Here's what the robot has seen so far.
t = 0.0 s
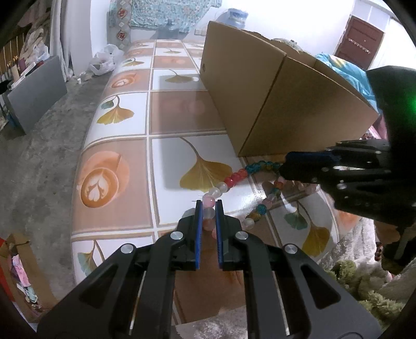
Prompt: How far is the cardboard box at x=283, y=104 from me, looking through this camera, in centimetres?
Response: 11.4

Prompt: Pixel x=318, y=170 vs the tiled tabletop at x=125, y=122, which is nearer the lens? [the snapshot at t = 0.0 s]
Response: pixel x=318, y=170

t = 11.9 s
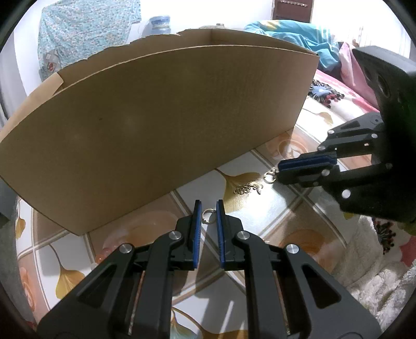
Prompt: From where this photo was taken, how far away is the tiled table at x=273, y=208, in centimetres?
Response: 13.2

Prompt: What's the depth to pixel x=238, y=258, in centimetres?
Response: 6.7

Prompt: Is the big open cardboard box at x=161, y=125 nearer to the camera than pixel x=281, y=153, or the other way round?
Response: big open cardboard box at x=161, y=125

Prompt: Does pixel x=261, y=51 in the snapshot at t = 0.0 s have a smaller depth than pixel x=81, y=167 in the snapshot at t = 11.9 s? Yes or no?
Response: No.

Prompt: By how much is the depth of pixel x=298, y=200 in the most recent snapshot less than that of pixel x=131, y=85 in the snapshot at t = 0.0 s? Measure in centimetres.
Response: 8.0

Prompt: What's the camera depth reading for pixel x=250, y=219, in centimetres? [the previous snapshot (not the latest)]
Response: 12.7

